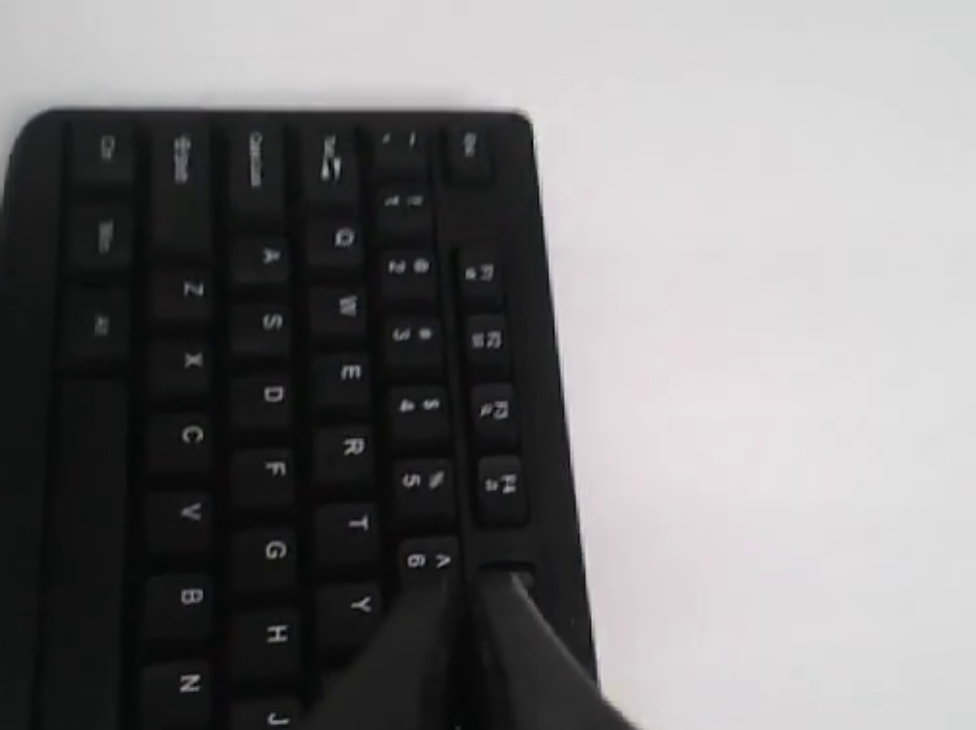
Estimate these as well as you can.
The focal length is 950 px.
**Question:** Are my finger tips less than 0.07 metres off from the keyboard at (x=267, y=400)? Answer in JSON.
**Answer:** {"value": false}

